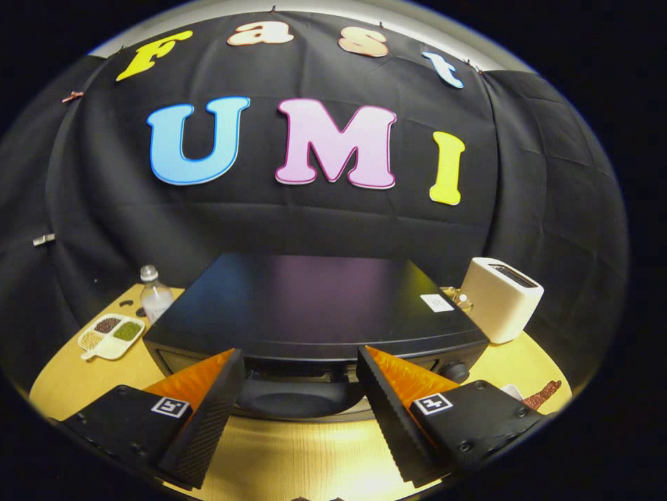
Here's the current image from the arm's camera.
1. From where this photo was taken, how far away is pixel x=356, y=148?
Roughly 62.4cm from the viewpoint.
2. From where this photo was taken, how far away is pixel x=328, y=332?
Roughly 17.4cm from the viewpoint.
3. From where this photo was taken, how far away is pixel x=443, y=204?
Roughly 75.7cm from the viewpoint.
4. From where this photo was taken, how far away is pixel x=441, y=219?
Roughly 77.3cm from the viewpoint.
